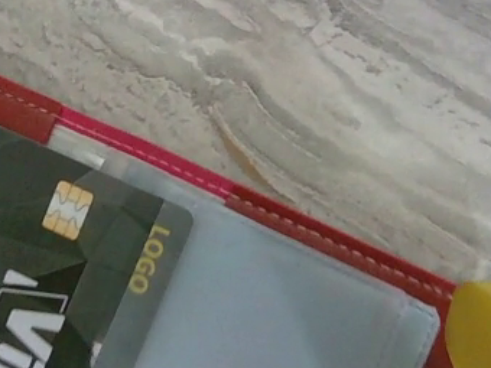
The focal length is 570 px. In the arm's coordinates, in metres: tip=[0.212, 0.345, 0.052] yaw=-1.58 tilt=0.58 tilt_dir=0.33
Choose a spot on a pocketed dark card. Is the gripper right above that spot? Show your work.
Pocketed dark card: at (49, 259)
Where the gripper would land: (198, 281)
Gap right in the picture ≈ -0.032 m
Gap up in the picture ≈ 0.005 m
Picture right, in the arm's axes = (cos(yaw), sin(yaw)) = (cos(-1.58), sin(-1.58)) = (-0.009, -1.000)
Picture up, in the arm's axes = (-sin(yaw), cos(yaw)) = (1.000, -0.009)
Move = gap right * picture right + gap up * picture up = -0.032 * (-0.009, -1.000) + 0.005 * (1.000, -0.009) = (0.005, 0.032) m
New position = tip + move = (0.212, 0.345) + (0.005, 0.032) = (0.217, 0.377) m
Length of the move = sqrt(0.005^2 + 0.032^2) = 0.032 m
Lined up (within 0.02 m)? 0.032 >= 0.02, so no
